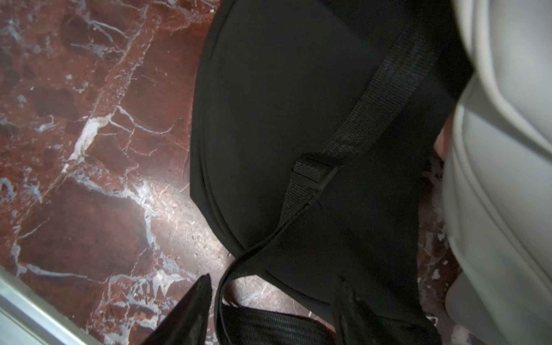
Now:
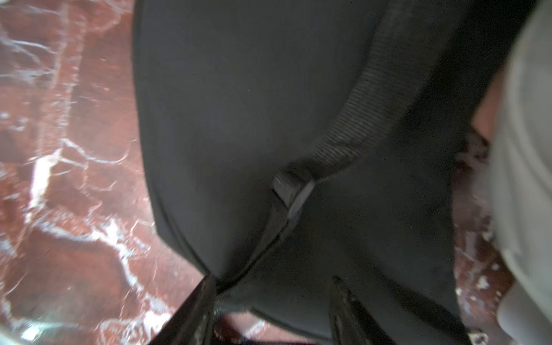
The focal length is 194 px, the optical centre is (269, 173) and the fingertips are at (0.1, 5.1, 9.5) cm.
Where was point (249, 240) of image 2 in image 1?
[268, 213]
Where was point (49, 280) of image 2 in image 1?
[69, 229]
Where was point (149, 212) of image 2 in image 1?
[180, 180]
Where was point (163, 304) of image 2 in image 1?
[175, 264]
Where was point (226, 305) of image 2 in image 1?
[239, 274]
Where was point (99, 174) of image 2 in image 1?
[142, 141]
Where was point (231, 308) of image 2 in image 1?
[242, 275]
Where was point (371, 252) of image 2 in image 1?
[356, 237]
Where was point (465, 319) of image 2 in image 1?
[422, 304]
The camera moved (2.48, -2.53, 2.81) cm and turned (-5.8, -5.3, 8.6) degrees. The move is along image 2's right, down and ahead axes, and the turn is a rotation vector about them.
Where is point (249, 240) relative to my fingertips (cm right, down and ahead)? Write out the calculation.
Match in image 1: (268, 213)
Lens distortion: small
With the camera's turn undone = (268, 213) rotated by (5.8, 5.3, -8.6) degrees = (290, 191)
Shift in y = 191 − 240 = -49 px
Pixels from centre = 191 − 173 = 18 px
Depth = (focal length × move down − pixels from centre × move ahead) ÷ shift = (194 × (-2.53) − 18 × 2.81) ÷ (-49) = (-490.82 − 50.58) ÷ (-49) = -541.4 ÷ (-49) = 11.0 cm
Right of the camera ≈ -1.1 cm
Down from the camera ≈ 3.6 cm
From the fingertips = (right, down, depth) − fingertips = (-1.1, 3.6, 11.0) − (0.1, 5.1, 9.5) = (-1.2, -1.5, 1.5) cm
Between the fingers? no
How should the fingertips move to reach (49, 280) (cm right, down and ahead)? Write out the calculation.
Match in image 1: (69, 229)
Lens distortion: small
With the camera's turn undone = (69, 229) rotated by (5.8, 5.3, -8.6) degrees = (116, 229)
Shift in x = 116 − 49 = 67 px
Pixels from centre = 116 − 269 = -153 px
Depth = (focal length × move right − pixels from centre × move ahead) ÷ shift = (194 × 2.48 − (-153) × 2.81) ÷ 67 = (481.12 − (-429.93)) ÷ 67 = 911.05 ÷ 67 = 13.6 cm
Right of the camera ≈ -15.5 cm
Down from the camera ≈ 7.0 cm
From the fingertips = (right, down, depth) − fingertips = (-15.5, 7.0, 13.6) − (0.1, 5.1, 9.5) = (-15.6, 1.9, 4.1) cm
Between the fingers? no
